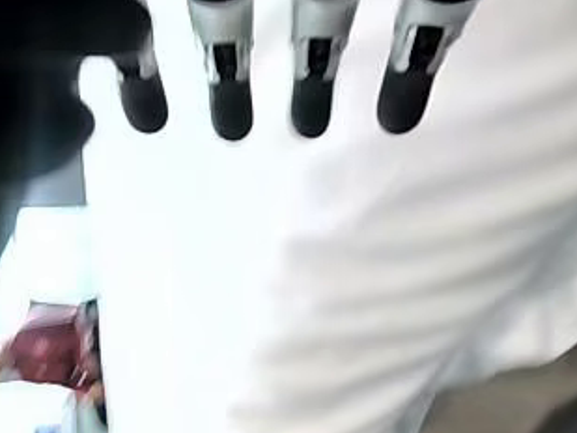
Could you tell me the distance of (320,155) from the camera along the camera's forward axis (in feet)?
0.932

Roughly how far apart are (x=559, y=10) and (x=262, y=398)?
28.2 cm

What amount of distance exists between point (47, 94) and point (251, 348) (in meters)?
0.327

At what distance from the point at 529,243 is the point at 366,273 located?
0.071 metres

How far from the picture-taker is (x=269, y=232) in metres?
0.340

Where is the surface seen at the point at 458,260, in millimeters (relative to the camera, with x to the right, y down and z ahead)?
(76, 20, 279)

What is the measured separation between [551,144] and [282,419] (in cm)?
24.4

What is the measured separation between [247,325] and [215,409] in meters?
0.112

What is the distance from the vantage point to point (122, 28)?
0.073 m

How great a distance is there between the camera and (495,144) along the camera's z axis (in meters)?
0.241

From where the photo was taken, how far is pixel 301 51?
13.1 cm

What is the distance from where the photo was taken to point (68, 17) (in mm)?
66

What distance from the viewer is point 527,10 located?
0.213 meters

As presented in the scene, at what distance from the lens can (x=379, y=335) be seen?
317 millimetres

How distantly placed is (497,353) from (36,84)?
0.313 m

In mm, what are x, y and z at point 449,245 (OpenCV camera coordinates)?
(71, 13, 274)

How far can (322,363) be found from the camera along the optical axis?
341 millimetres

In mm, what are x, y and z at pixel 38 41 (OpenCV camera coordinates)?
(-28, -19, 64)
